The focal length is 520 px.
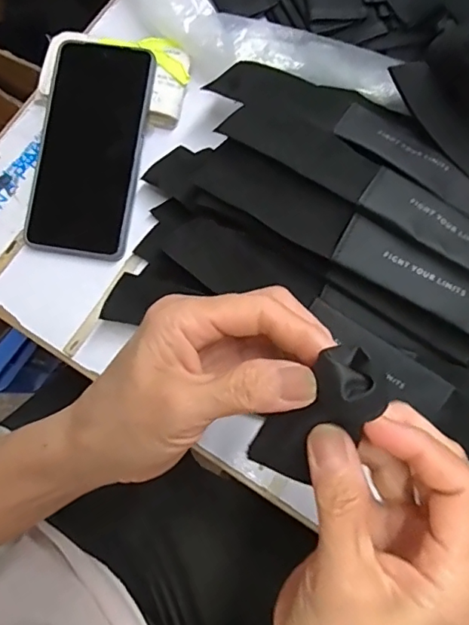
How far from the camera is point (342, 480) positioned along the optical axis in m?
0.213

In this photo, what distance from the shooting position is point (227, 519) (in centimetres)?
43.2

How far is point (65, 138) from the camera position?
39.6 cm

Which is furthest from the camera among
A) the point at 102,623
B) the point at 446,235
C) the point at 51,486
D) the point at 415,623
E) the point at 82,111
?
the point at 82,111

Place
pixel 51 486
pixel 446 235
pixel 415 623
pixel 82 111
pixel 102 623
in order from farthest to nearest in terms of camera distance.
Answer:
pixel 82 111, pixel 102 623, pixel 446 235, pixel 51 486, pixel 415 623

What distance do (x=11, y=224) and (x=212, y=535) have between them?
0.296 metres

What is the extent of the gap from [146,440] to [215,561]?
25.7 cm

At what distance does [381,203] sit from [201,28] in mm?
207

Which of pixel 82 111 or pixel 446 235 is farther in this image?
pixel 82 111

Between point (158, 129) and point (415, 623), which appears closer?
point (415, 623)

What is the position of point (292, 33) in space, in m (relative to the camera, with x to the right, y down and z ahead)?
(0.046, -0.220, 0.393)

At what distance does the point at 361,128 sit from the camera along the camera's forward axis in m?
0.342

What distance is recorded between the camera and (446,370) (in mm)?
337

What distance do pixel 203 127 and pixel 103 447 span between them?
29.1cm

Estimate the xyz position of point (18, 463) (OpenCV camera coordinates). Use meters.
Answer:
(-0.100, 0.070, 0.242)

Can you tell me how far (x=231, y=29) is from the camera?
0.384 m

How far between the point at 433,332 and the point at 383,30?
0.853ft

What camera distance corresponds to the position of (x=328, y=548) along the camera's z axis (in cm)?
20.6

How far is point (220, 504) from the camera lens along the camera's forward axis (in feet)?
1.436

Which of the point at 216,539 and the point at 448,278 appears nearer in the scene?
the point at 448,278

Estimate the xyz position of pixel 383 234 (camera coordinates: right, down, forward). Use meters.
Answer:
(0.091, -0.048, 0.315)

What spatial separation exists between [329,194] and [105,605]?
30.9 cm

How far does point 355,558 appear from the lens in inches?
7.90
